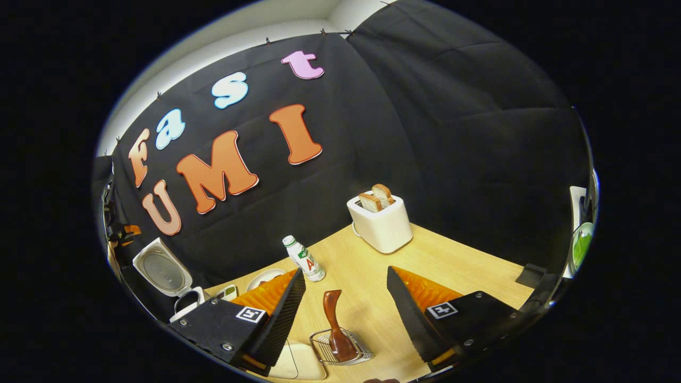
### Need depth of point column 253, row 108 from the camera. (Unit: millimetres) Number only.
601

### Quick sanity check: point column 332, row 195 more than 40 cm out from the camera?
yes

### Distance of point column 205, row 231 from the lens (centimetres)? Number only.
62.2

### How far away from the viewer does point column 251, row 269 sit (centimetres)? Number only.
72.7

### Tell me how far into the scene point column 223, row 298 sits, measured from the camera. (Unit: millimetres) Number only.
482

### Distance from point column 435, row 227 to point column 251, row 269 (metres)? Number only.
1.077

